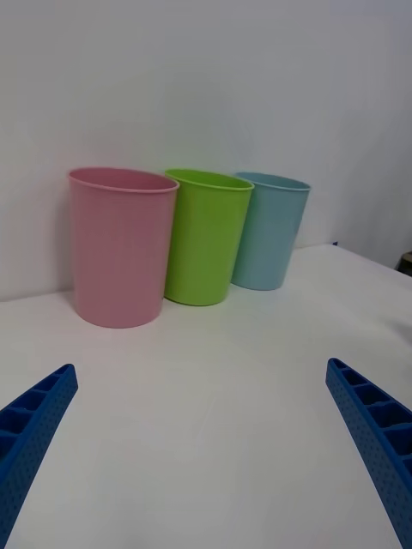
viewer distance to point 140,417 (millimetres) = 371
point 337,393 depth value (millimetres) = 135
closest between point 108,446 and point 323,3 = point 108,446
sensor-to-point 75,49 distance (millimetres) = 445
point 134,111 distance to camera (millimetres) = 527
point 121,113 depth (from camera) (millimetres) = 517
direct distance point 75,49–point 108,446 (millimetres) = 491
